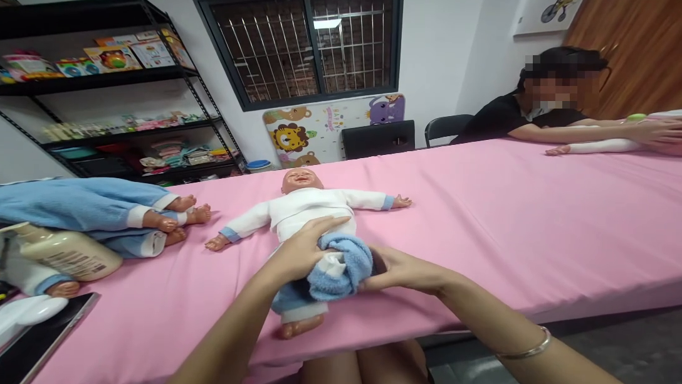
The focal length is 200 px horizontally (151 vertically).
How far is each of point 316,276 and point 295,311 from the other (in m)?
0.085

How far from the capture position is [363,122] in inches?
90.80

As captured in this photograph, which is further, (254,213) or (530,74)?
(530,74)

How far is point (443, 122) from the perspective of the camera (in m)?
1.440

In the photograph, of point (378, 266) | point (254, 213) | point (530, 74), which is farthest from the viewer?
point (530, 74)

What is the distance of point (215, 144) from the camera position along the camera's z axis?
7.115 feet

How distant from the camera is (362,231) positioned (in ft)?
1.427

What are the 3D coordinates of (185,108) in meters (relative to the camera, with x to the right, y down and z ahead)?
(-1.531, -1.089, 1.942)

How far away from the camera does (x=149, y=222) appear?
1.332 feet

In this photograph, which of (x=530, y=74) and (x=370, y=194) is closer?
(x=370, y=194)

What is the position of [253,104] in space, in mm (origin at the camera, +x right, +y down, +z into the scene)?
(-866, -1137, 1987)

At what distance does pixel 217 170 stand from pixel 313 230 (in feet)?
7.630

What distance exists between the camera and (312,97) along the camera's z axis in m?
2.020

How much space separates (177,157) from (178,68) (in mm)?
1067

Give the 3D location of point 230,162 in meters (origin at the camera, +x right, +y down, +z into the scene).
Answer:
(-1.151, -0.401, 2.049)

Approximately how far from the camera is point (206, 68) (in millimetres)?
1834

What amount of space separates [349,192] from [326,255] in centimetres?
30.5

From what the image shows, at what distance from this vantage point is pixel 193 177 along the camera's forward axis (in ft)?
7.260

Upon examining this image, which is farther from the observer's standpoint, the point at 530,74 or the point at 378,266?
the point at 530,74

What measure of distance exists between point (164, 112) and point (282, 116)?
114.4cm

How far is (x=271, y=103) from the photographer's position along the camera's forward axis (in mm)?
1978

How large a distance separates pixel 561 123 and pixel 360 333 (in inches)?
57.24

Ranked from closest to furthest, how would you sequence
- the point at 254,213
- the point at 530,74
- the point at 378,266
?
the point at 378,266, the point at 254,213, the point at 530,74
